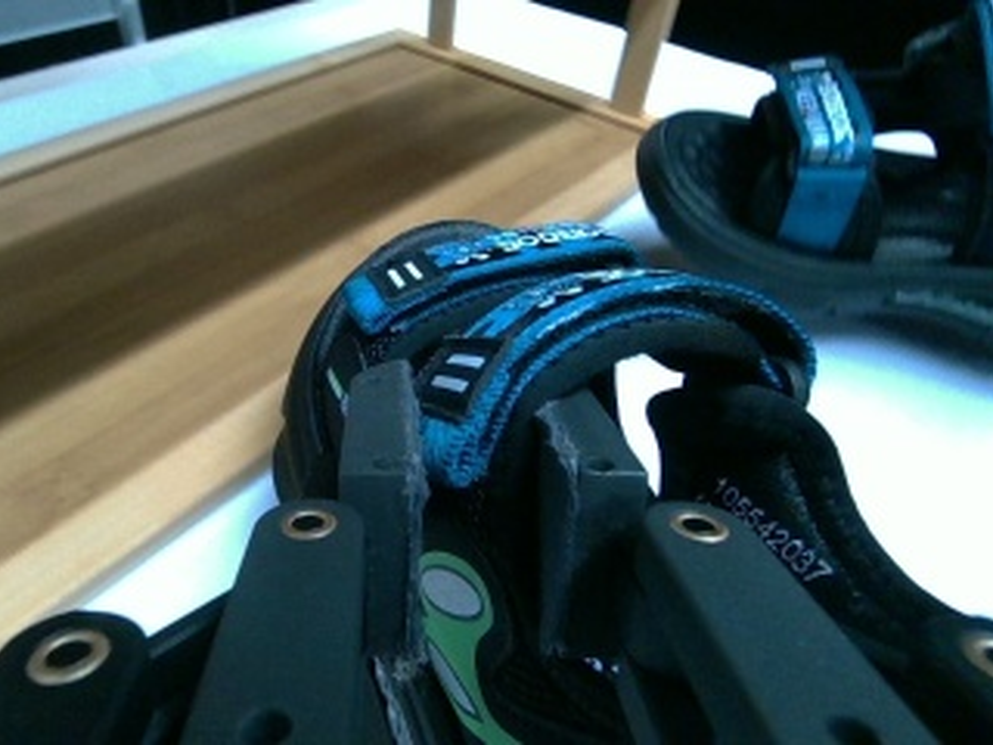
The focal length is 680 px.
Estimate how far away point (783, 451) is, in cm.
8.8
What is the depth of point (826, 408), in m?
0.232
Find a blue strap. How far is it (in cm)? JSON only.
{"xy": [817, 85], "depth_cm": 21.9}
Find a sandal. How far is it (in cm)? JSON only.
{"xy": [858, 228], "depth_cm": 22.0}
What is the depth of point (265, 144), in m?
0.343
